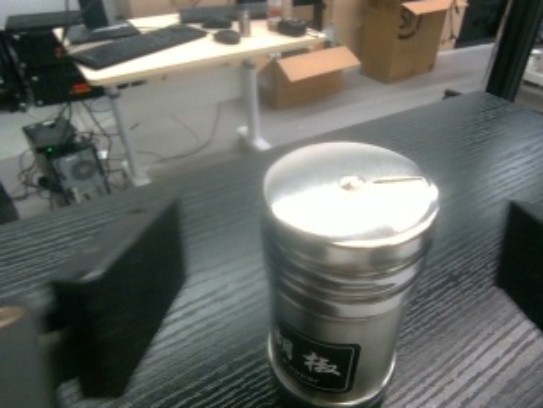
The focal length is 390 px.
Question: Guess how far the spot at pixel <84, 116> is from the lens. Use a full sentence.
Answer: Along the camera's viewing axis, the spot at pixel <84, 116> is 2332 millimeters out.

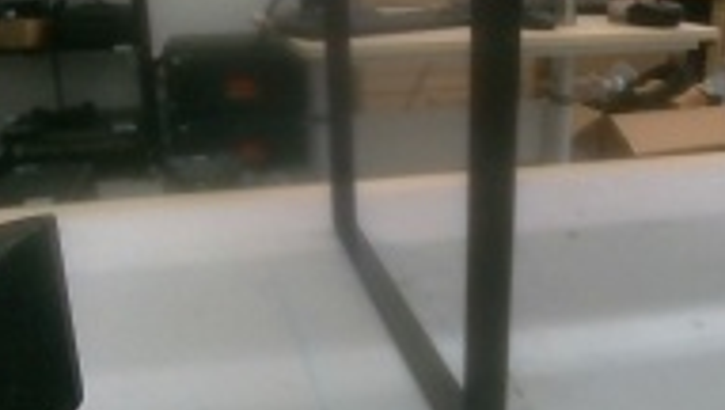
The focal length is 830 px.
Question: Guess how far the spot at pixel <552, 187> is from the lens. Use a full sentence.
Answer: Along the camera's viewing axis, the spot at pixel <552, 187> is 463 millimeters out.

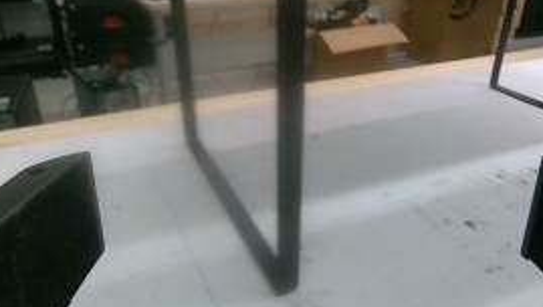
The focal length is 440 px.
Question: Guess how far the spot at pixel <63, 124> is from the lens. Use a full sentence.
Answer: Along the camera's viewing axis, the spot at pixel <63, 124> is 449 millimeters out.

